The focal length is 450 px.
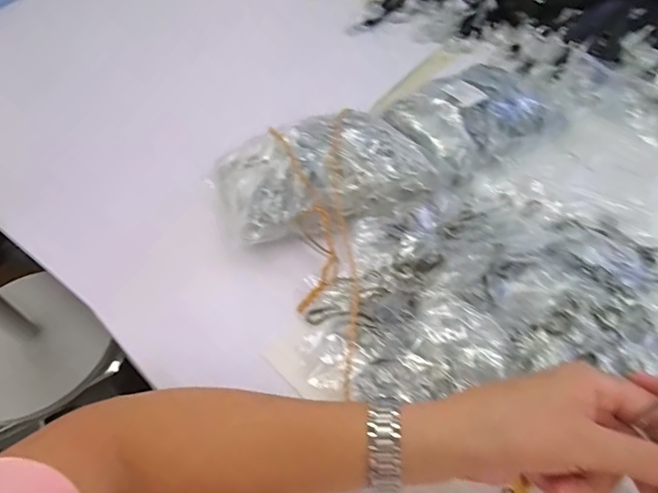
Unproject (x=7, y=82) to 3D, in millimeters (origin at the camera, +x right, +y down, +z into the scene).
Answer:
(-959, -489, 1338)

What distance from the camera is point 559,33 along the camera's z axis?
2.271 ft

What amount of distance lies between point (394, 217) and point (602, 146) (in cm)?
31.2

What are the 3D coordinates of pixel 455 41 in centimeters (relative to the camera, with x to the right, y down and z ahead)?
(22.0, -35.8, 78.1)

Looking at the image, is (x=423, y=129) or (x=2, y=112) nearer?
(x=423, y=129)

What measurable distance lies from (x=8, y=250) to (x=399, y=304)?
1.271 metres

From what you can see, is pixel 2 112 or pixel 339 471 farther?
pixel 2 112

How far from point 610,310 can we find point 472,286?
122 millimetres

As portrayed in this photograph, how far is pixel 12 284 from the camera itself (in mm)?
864

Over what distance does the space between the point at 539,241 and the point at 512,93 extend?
23.4 cm

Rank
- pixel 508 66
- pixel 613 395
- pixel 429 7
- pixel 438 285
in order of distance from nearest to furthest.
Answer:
pixel 613 395 < pixel 438 285 < pixel 508 66 < pixel 429 7

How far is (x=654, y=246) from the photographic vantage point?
487 mm

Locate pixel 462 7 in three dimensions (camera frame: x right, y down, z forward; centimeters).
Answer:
(24.2, -43.4, 81.2)

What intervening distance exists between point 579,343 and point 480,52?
558 millimetres

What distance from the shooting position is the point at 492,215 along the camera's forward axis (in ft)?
1.677

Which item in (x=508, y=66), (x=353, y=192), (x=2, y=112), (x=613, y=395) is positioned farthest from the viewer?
(x=2, y=112)

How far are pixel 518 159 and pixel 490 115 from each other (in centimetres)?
6.6

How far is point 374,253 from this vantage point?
494mm

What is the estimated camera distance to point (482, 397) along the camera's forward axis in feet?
0.947

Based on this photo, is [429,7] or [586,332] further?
[429,7]

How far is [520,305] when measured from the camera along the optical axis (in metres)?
0.433

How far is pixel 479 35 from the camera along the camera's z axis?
31.31 inches

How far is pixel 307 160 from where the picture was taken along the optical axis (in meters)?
0.501
